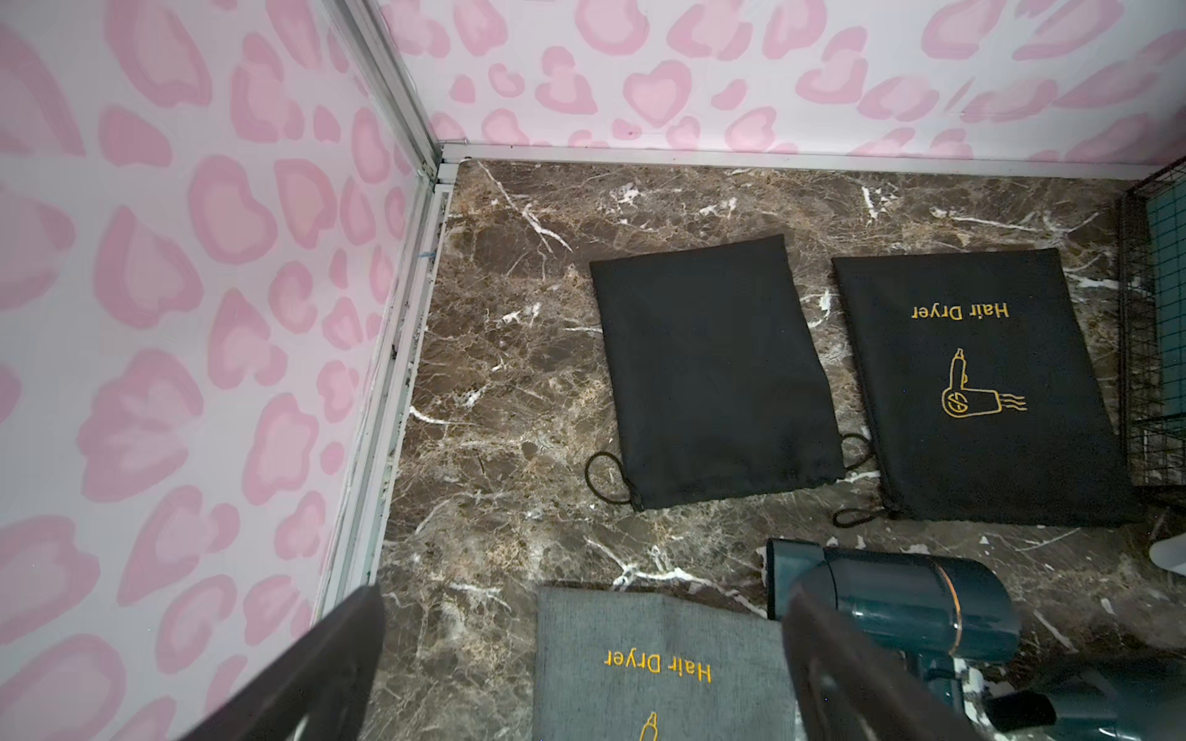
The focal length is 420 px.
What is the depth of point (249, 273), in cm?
32.8
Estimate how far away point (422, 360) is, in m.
0.444
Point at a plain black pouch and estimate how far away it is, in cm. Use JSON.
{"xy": [723, 394], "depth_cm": 39.9}
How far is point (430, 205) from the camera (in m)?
0.528
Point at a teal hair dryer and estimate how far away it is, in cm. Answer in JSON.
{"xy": [933, 606], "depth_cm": 29.5}
